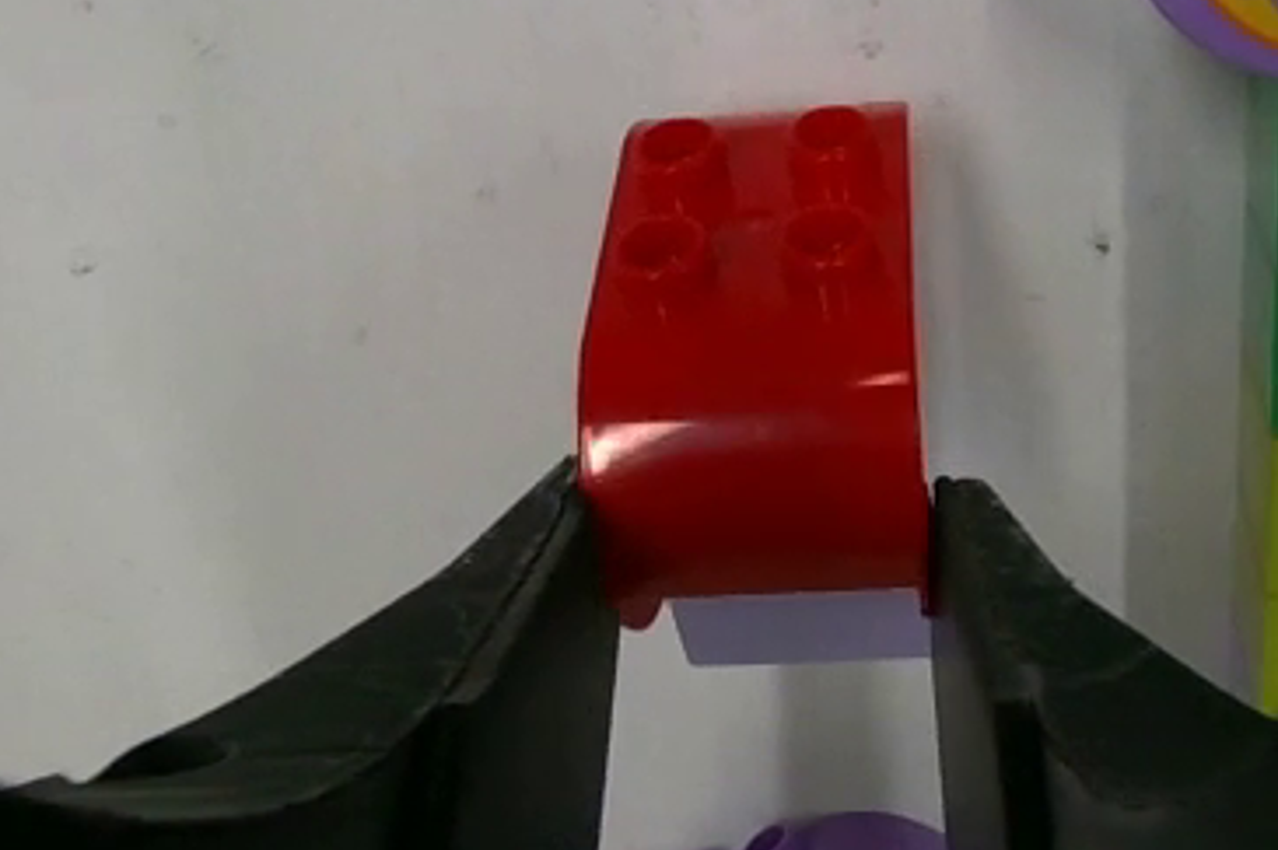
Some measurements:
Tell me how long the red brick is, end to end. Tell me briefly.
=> 0.063 m.
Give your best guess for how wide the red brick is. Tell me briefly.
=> The red brick: about 0.032 m.
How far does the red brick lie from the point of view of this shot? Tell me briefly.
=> I'd say 0.132 m.
